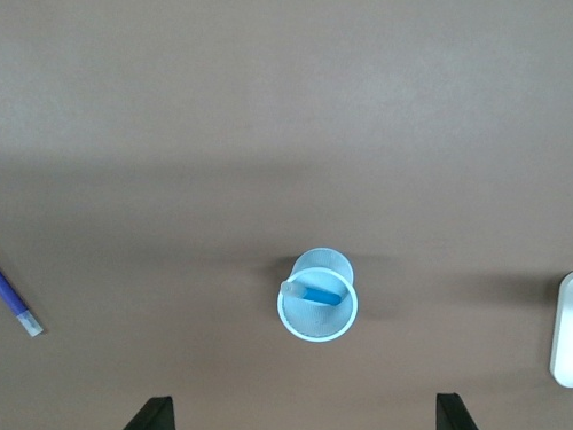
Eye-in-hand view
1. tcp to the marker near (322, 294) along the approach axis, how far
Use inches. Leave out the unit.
16.3
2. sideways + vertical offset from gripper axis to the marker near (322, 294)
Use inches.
0.1 to the left, 2.3 down
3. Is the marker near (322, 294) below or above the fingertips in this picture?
above
